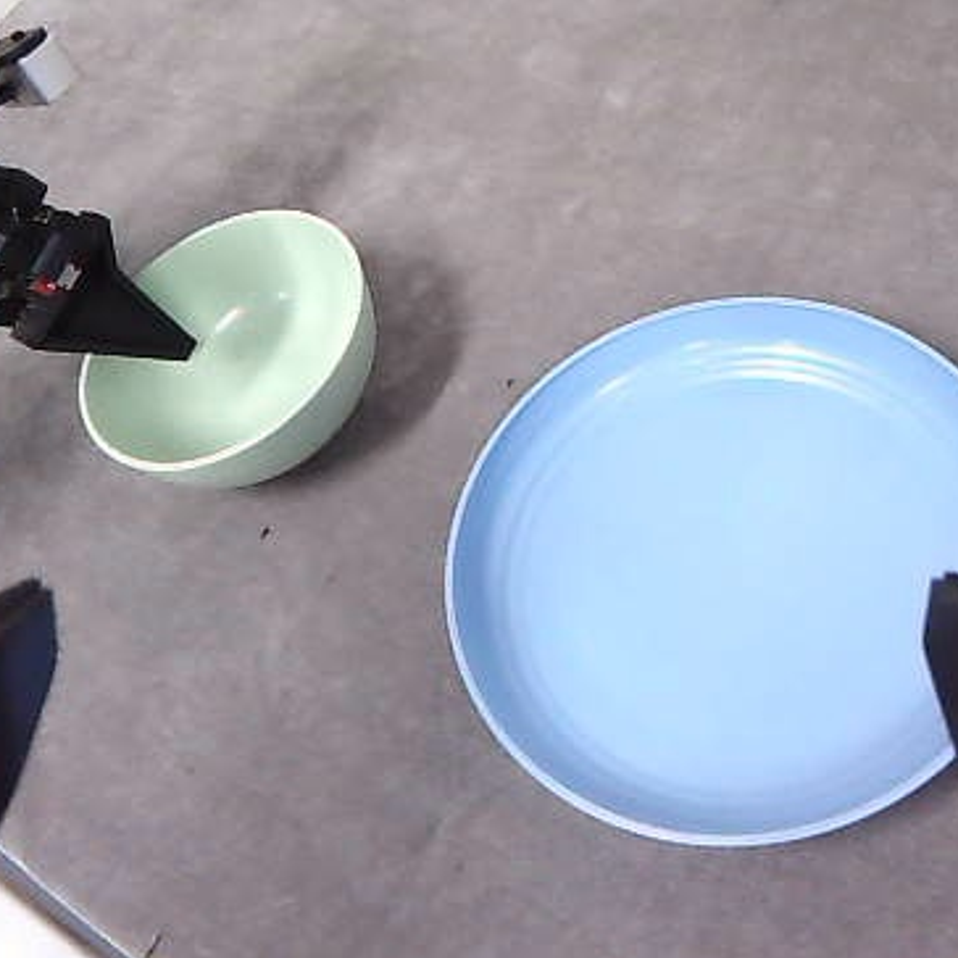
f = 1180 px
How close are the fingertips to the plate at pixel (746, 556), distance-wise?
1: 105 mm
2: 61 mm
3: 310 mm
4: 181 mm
3
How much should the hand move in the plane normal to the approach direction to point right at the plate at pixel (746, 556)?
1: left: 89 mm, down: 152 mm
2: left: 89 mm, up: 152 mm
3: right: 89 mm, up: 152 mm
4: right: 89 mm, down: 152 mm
4
